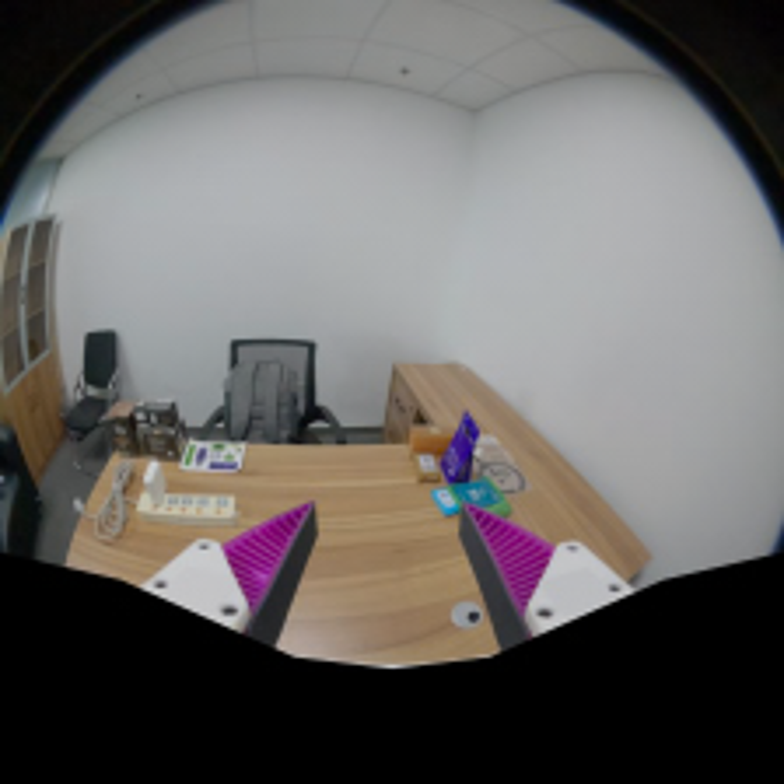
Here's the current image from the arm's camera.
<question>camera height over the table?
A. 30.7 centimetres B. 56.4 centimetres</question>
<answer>B</answer>
